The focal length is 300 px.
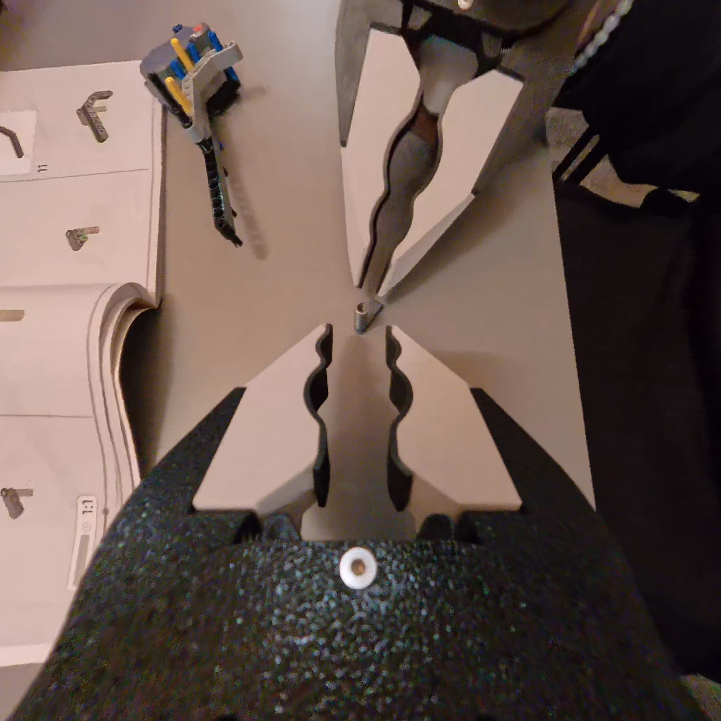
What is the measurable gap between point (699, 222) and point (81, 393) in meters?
0.439

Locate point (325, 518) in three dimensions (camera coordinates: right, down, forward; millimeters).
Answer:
(-19, 86, 164)

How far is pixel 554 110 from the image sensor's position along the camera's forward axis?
116.9 cm

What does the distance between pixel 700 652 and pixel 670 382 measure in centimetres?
20.6

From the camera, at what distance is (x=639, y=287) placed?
0.728 ft

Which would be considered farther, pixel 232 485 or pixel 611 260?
pixel 611 260

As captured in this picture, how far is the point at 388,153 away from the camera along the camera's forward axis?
134 millimetres

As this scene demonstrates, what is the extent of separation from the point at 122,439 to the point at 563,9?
0.258 m

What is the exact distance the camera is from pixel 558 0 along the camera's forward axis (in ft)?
0.346

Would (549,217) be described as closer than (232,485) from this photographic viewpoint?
No

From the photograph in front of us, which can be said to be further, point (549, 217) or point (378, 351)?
point (549, 217)

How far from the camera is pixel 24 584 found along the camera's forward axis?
0.152 metres

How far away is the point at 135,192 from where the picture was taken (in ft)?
0.661

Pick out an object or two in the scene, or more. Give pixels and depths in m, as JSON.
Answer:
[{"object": "long black beam", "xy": [220, 191], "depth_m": 0.170}, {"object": "open instruction booklet", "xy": [78, 273], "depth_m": 0.187}, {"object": "partly built lego model", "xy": [195, 74], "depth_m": 0.191}]

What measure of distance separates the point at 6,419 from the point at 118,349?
0.064m

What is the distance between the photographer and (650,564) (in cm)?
20.3

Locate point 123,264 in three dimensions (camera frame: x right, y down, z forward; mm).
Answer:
(-148, -60, 188)

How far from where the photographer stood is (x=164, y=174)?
8.17 inches
